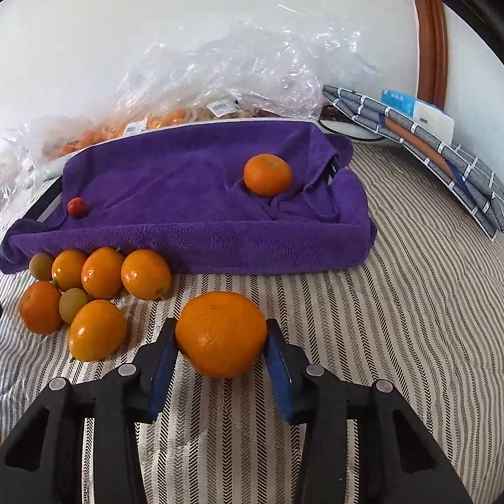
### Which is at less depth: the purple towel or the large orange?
The large orange.

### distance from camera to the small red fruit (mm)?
Approx. 220 mm.

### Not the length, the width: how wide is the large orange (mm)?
Approx. 41 mm.

